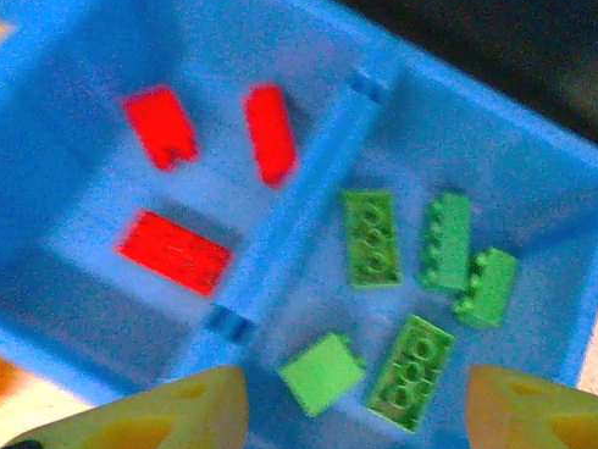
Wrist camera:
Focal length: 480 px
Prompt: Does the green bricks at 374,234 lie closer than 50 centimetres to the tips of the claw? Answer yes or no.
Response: Yes.

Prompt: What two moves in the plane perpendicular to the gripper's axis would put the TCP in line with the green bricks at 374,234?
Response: 1.5 centimetres to the right and 8.2 centimetres down.

